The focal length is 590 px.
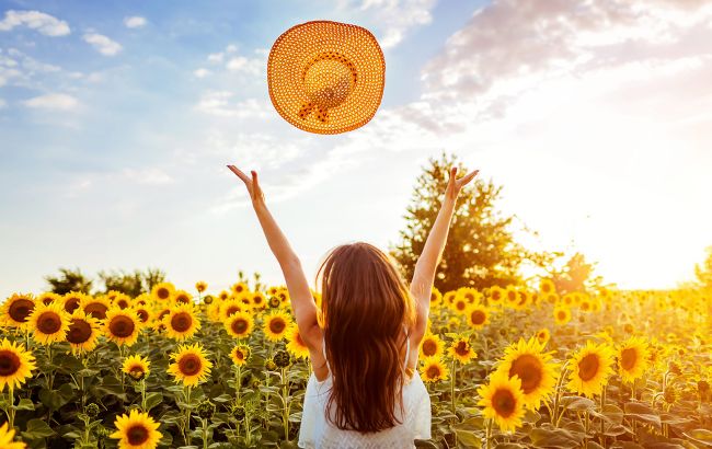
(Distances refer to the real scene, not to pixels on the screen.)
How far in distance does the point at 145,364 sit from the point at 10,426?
96 cm

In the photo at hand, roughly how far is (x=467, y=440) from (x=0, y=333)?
5.40 meters

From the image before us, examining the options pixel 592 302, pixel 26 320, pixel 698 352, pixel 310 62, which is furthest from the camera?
pixel 592 302

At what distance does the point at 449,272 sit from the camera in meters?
22.8

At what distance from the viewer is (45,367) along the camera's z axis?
4.93 m

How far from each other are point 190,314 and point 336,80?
2954 mm

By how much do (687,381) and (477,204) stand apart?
59.3 feet

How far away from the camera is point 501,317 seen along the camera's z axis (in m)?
9.86

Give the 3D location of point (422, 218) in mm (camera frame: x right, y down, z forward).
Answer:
(2654, -241, 23641)

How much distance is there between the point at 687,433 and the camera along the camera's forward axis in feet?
16.1

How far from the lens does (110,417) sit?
190 inches

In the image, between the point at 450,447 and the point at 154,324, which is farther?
the point at 154,324

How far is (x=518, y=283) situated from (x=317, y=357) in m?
20.0

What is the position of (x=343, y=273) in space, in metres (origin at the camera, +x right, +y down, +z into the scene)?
(-0.07, 0.26, 3.19)

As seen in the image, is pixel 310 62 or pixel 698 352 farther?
pixel 698 352

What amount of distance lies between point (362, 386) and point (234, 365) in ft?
7.01

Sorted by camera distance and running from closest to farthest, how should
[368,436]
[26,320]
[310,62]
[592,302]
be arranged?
[368,436], [310,62], [26,320], [592,302]

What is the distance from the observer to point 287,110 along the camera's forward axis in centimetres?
434

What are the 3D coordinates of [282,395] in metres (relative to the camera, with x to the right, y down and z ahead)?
(-0.64, 1.49, 5.14)

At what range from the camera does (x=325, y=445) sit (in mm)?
3326

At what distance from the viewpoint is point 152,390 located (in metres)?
5.25

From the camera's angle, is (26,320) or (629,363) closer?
(629,363)

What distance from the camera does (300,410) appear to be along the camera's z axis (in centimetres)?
498
